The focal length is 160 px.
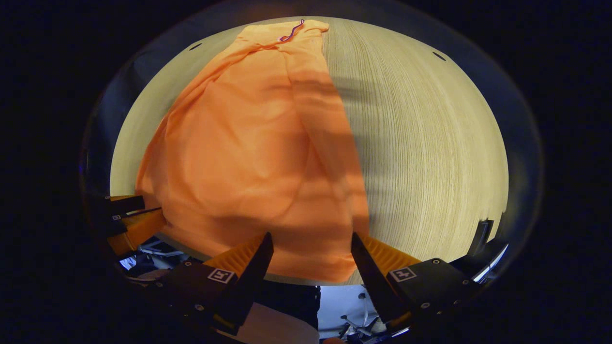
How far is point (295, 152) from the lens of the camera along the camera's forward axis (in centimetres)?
14.5

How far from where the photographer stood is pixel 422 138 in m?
0.144

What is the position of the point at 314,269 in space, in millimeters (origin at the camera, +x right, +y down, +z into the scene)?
(8, 116, 132)

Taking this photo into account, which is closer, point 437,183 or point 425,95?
point 437,183

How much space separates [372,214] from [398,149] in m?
0.084

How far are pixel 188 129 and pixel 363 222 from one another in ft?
0.791

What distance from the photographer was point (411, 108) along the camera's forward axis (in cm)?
15.1

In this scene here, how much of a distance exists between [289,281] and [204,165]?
0.180 m

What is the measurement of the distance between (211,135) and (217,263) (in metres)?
0.150

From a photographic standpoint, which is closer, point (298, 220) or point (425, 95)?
point (298, 220)

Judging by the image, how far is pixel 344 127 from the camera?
14.9 centimetres

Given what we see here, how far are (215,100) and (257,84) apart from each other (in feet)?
0.192

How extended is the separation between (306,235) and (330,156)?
3.41 inches

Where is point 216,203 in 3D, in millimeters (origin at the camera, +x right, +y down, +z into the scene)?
(-93, 36, 139)

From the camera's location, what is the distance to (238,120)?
148 millimetres

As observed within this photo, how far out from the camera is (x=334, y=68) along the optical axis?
167mm

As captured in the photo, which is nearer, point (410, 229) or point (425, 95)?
point (410, 229)

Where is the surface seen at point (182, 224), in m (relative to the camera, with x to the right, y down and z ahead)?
(-0.159, 0.075, 0.139)

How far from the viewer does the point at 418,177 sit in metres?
0.137

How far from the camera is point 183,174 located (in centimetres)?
14.5

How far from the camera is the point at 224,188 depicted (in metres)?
0.141
